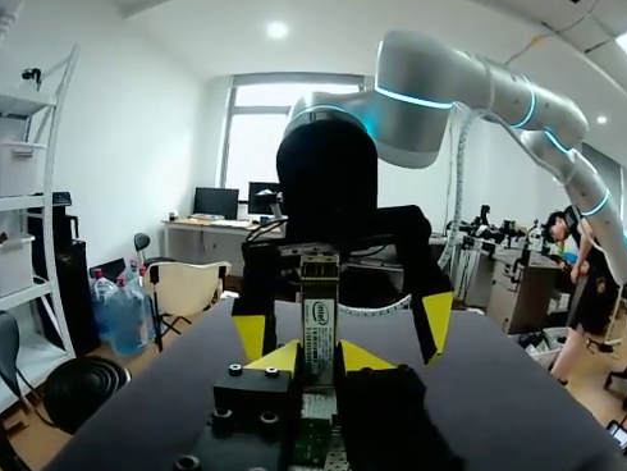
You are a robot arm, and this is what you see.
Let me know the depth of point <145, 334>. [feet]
It's 5 feet away.
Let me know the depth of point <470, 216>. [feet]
It's 9 feet away.
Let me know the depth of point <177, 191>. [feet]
It's 9 feet away.
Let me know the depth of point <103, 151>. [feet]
It's 5 feet away.
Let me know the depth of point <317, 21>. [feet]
It's 6 feet away.
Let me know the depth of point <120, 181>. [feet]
It's 6 feet away.
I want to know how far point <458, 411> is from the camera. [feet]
That's 1 foot.
